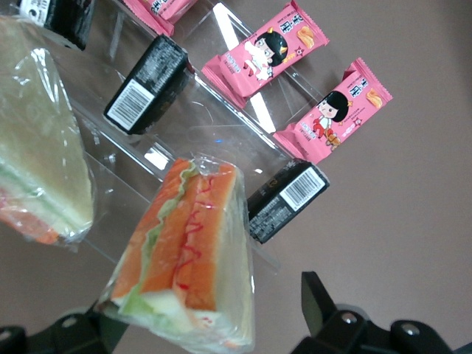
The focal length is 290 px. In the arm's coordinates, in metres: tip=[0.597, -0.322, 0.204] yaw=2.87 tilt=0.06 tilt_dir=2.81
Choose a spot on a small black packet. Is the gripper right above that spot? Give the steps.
Small black packet: at (284, 195)
Where the gripper would land: (221, 274)
Error right in the image ≈ 0.050 m
Error up in the image ≈ 0.029 m
Image right, in the arm's axes = (cos(yaw), sin(yaw)) = (cos(2.87), sin(2.87)) = (-0.963, 0.268)
Image up, in the arm's axes = (-sin(yaw), cos(yaw)) = (-0.268, -0.963)
Move = error right · image right + error up · image up = 0.050 · (-0.963, 0.268) + 0.029 · (-0.268, -0.963) = (-0.056, -0.015) m
Target = tip + move = (0.597, -0.322) + (-0.056, -0.015) = (0.541, -0.337) m
Distance to move = √((-0.056)² + (-0.015)²) = 0.058 m
Lined up (within 0.02 m)? 0.058 ≥ 0.02, so no
